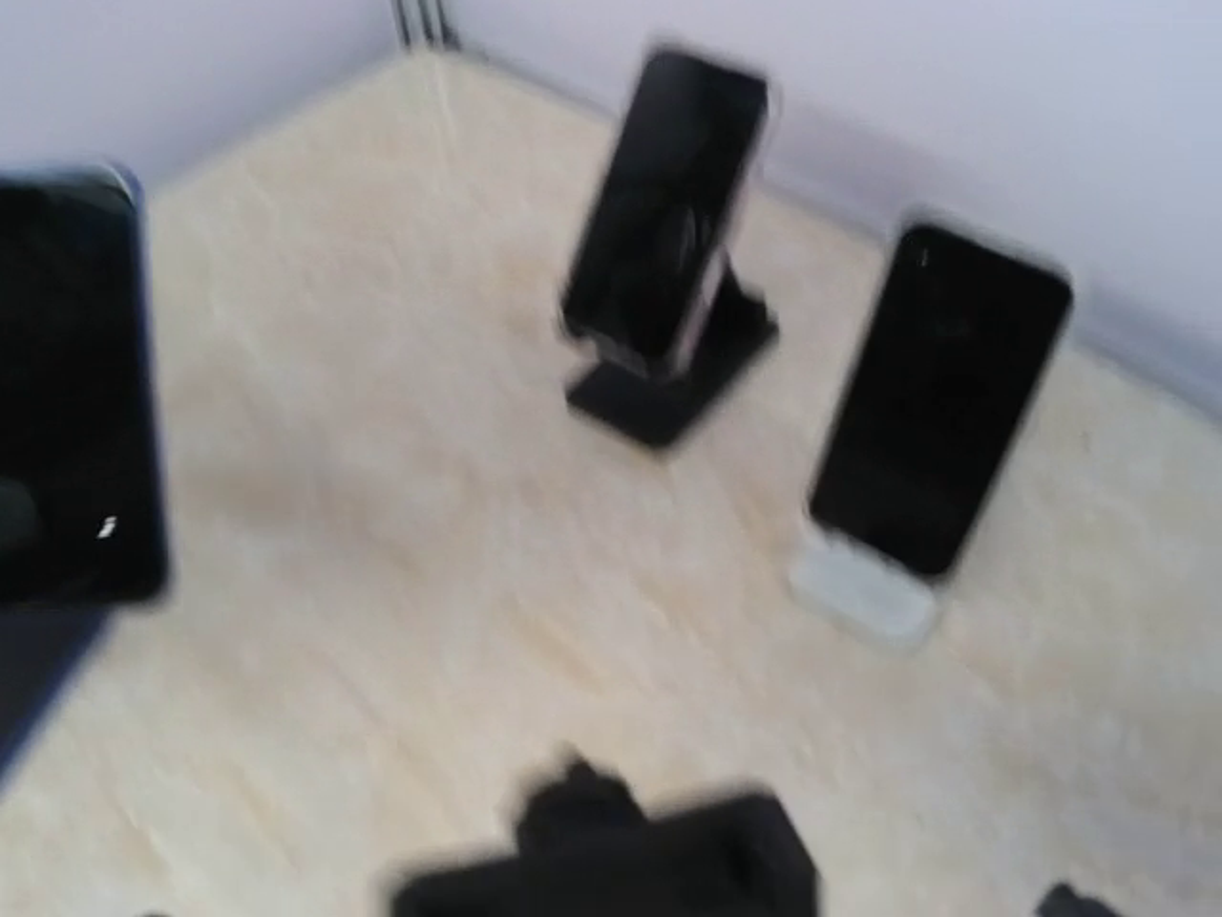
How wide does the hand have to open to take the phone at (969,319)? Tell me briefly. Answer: Around 6.7 centimetres across.
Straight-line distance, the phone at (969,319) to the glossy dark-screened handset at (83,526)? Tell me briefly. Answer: They're about 31.2 centimetres apart.
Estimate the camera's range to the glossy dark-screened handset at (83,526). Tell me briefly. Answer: That's 28.7 centimetres.
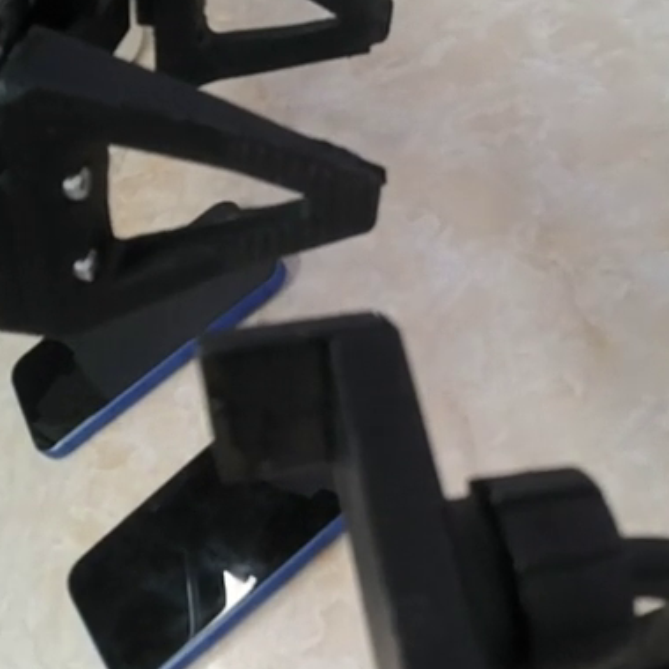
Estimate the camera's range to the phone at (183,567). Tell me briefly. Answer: That's 34.5 centimetres.
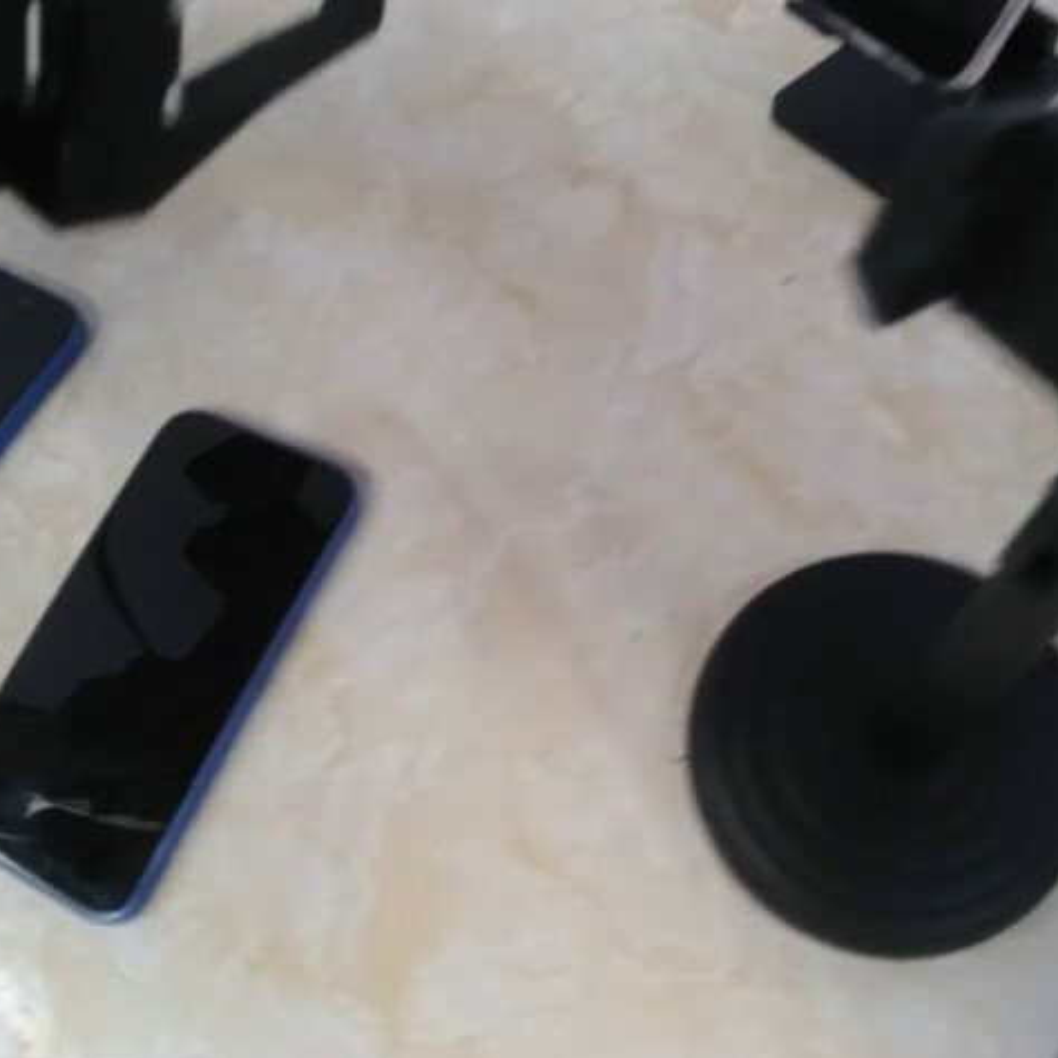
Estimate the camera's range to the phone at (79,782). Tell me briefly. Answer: That's 29.4 centimetres.
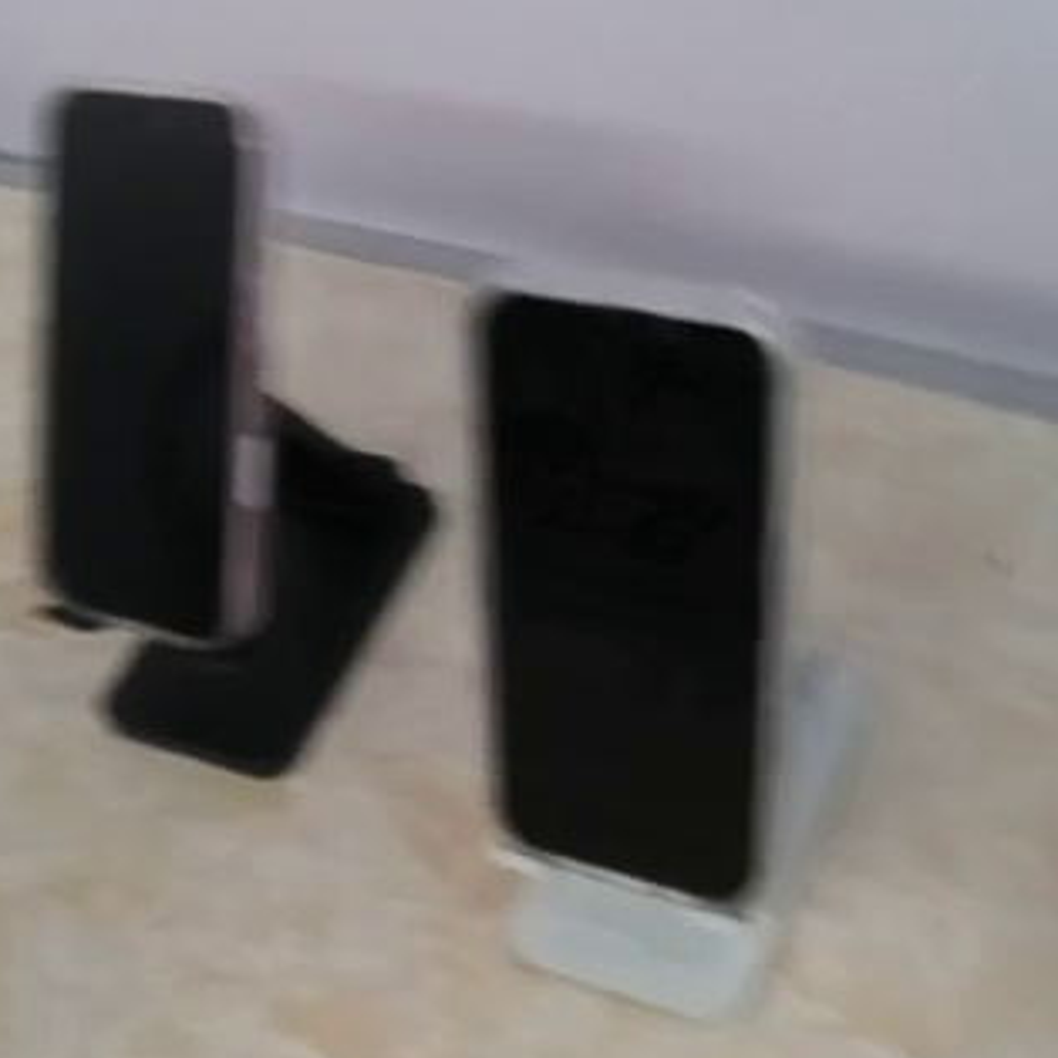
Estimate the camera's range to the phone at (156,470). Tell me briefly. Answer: That's 46.3 centimetres.
